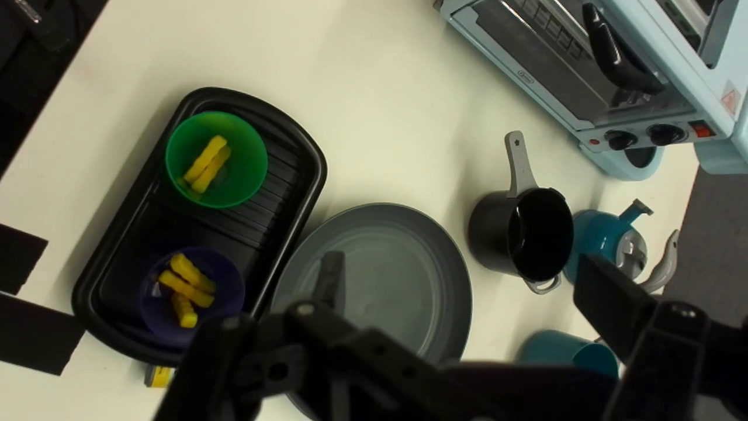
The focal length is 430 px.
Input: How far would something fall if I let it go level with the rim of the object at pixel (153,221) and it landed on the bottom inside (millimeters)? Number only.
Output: 28
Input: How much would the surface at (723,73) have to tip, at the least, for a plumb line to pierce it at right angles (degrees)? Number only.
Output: 2
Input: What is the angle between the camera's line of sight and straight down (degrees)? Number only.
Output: 27
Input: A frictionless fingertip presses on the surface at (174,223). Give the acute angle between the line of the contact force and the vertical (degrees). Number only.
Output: 1
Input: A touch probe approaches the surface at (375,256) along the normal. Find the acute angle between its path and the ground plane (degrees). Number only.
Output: 89
